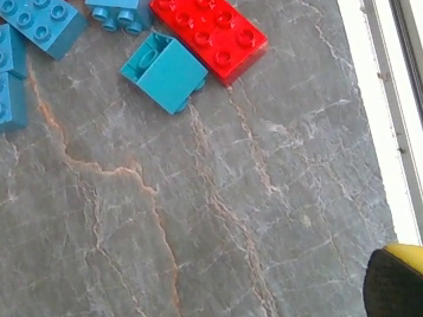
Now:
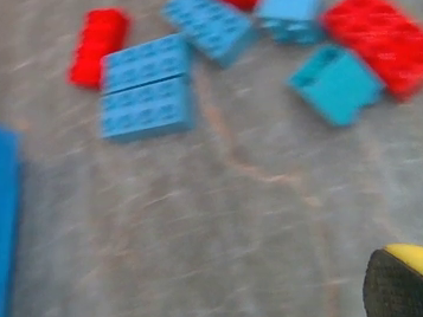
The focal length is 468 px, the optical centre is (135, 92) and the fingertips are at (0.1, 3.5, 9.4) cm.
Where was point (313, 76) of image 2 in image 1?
[144, 64]
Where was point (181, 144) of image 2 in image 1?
[15, 145]
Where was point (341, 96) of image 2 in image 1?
[172, 83]
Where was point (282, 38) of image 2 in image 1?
[111, 26]
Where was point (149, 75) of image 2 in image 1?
out of view
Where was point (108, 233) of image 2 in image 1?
out of view
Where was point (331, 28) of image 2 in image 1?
[158, 16]
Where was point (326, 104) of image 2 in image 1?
[158, 92]
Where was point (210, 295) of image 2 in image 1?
[58, 301]
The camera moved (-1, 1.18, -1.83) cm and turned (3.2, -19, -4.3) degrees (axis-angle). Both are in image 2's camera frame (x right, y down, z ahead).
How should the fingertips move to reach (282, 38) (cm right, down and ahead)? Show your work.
In image 1: (111, 26)
Lens distortion: small
With the camera's turn undone = (111, 26) rotated by (-3.2, 19, 4.3) degrees = (274, 55)
Shift in y = 55 - 38 = 17 px
Pixels from centre = 55 - 92 = -37 px
Depth = (focal length * move down - pixels from centre * move ahead) / shift = (468 * 1.18 - (-37) * (-1.83)) / 17 = (552.24 - 67.71) / 17 = 484.53 / 17 = 28.5 cm
Right of the camera = (x - centre x) * depth / focal length = (282 - 135) * 28.5 / 468 = 9.0 cm
Down from the camera = (y - centre y) * depth / focal length = (38 - 92) * 28.5 / 468 = -3.3 cm
Offset = (right, down, depth) - fingertips = (9.0, -3.3, 28.5) - (0.1, 3.5, 9.4) = (8.9, -6.8, 19.1) cm
Between the fingers? no
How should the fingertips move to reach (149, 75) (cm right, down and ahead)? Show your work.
In image 1: out of view, so can't triangulate
Depth by eye ~ 32.2 cm
Right of the camera = (x - centre x) * depth / focal length = (149 - 135) * 32.2 / 468 = 1.0 cm
Down from the camera = (y - centre y) * depth / focal length = (75 - 92) * 32.2 / 468 = -1.2 cm
Offset = (right, down, depth) - fingertips = (1.0, -1.2, 32.2) - (0.1, 3.5, 9.4) = (0.9, -4.7, 22.8) cm
Between the fingers? no
